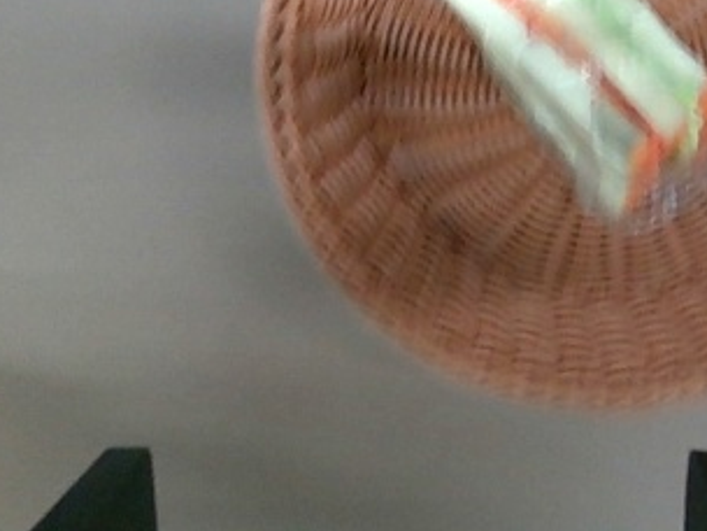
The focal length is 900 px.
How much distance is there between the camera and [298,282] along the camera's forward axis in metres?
0.474

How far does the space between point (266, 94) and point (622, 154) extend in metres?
0.154

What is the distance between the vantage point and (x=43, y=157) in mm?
471

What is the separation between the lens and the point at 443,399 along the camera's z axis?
487mm

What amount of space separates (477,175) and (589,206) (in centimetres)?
5.5

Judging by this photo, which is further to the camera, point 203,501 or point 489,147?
point 203,501

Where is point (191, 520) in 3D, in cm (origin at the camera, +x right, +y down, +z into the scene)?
(-8.8, 14.2, 54.5)

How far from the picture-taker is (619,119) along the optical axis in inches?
11.42

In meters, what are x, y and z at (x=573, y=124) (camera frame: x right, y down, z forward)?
(0.079, -0.050, 0.315)

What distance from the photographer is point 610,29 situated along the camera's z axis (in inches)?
11.95

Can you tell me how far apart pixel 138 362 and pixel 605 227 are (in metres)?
0.257

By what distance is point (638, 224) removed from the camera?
416mm

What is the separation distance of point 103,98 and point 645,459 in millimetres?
335

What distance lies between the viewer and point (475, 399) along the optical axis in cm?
48.4

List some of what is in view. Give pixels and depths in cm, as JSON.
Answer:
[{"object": "sandwich", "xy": [570, 50], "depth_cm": 30.9}]

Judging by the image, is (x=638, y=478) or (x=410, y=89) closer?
(x=410, y=89)

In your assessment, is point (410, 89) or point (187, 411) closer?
point (410, 89)

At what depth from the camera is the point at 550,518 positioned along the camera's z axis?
1.658ft
